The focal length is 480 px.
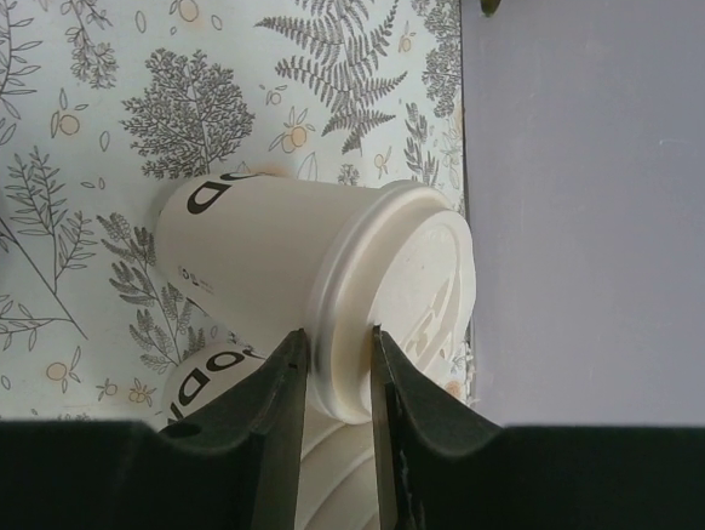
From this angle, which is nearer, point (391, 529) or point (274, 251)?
point (391, 529)

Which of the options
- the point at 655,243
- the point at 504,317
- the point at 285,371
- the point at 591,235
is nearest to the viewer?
the point at 285,371

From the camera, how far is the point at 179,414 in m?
0.227

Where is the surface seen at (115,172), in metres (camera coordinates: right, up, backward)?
(-0.103, 0.040, -0.205)

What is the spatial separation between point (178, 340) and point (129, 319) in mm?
30

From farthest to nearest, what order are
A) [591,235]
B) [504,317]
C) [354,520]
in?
1. [504,317]
2. [591,235]
3. [354,520]

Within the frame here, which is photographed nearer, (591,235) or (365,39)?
(365,39)

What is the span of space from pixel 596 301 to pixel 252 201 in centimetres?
29.9

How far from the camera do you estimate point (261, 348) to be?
173mm

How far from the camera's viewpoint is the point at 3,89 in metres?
0.172

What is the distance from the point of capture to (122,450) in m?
0.033

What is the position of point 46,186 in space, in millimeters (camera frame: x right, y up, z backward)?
(-124, 32, -189)

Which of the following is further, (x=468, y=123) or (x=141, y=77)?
(x=468, y=123)

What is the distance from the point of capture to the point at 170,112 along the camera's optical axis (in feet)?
0.704

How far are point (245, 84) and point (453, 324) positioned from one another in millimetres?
154

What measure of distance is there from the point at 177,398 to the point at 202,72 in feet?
0.516

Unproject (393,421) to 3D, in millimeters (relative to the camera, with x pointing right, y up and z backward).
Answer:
(7, -28, -83)

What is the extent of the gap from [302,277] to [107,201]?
114 millimetres

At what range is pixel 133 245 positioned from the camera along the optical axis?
21.8cm

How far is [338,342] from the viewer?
0.140 meters

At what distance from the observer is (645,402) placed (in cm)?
37.3

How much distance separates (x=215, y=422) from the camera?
0.076 m

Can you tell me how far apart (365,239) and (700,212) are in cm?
26.2
